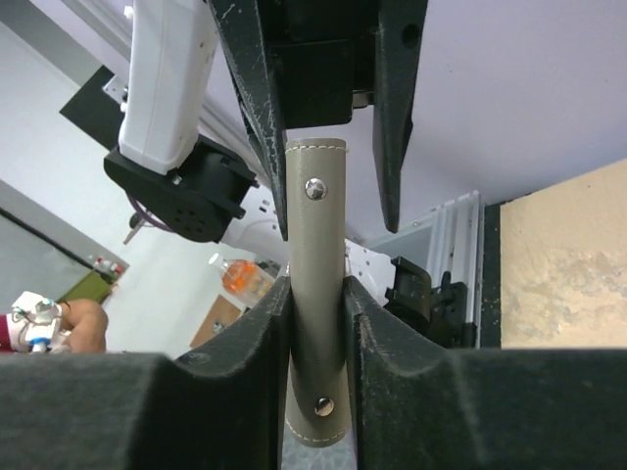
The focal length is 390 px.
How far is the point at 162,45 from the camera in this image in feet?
0.90

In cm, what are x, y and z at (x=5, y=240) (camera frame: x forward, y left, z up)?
(208.6, 172.9, -0.1)

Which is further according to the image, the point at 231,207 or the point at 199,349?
the point at 231,207

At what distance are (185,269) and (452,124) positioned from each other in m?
2.44

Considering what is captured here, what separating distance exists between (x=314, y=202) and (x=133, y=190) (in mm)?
310

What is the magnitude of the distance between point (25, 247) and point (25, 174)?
0.41 meters

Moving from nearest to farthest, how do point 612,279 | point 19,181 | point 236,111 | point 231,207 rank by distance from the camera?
point 231,207, point 612,279, point 236,111, point 19,181

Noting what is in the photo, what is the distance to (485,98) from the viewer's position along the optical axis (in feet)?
1.81

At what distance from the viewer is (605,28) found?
450mm

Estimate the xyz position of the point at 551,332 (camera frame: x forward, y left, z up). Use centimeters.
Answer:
(44.0, -26.7, -10.7)

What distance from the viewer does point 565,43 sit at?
472 mm

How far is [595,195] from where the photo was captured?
51.2 centimetres

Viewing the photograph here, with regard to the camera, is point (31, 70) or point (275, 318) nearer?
point (275, 318)

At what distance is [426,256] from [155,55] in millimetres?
535

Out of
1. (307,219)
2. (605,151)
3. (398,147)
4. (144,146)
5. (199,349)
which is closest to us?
(199,349)

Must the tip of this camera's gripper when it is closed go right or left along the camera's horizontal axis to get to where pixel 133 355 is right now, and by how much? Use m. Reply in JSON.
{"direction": "left", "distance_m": 0.016}

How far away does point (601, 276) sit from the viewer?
1.435 feet

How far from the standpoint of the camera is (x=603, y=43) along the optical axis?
460 millimetres

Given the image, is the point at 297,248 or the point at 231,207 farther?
the point at 231,207

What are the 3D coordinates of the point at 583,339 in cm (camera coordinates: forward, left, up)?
(41.0, -28.4, -10.7)

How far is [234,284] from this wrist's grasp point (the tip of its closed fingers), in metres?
0.72

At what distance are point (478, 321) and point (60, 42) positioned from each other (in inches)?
106.18

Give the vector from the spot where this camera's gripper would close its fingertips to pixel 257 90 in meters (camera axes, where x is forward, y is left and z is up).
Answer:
(0.013, 0.026, 0.079)

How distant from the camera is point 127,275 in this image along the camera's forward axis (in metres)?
2.49

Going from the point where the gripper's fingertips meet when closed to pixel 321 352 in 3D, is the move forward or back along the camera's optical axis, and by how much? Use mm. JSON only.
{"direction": "back", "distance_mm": 22}

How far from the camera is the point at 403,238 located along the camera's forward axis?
2.517 ft

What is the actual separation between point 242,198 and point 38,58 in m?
2.65
